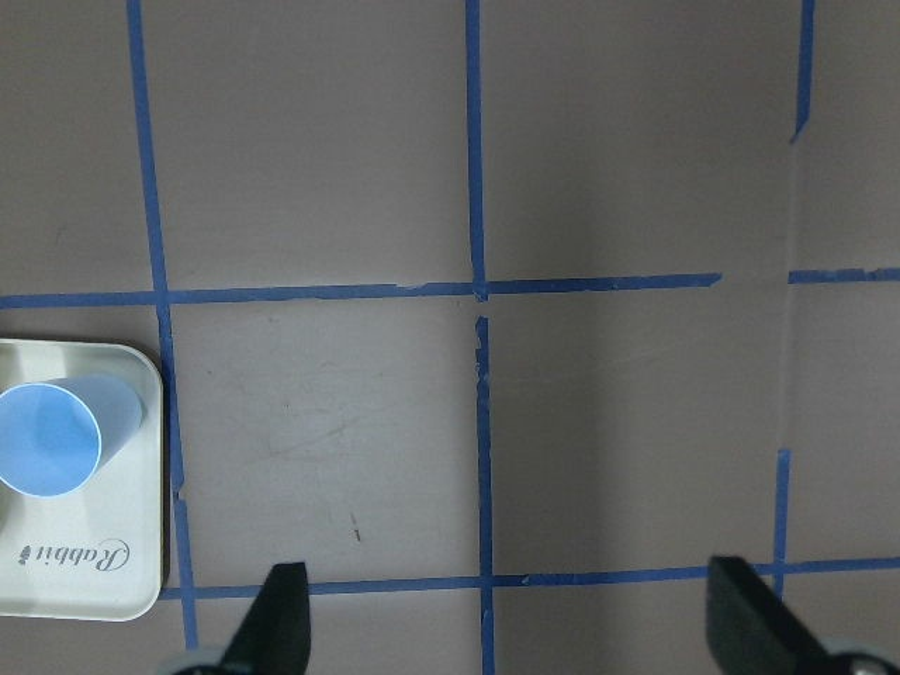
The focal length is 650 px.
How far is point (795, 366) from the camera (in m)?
0.514
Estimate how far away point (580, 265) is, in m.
0.498
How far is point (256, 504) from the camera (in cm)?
52.0
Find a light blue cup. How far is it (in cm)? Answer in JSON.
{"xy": [63, 428], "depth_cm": 48.8}
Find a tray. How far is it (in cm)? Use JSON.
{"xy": [79, 551], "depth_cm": 51.9}
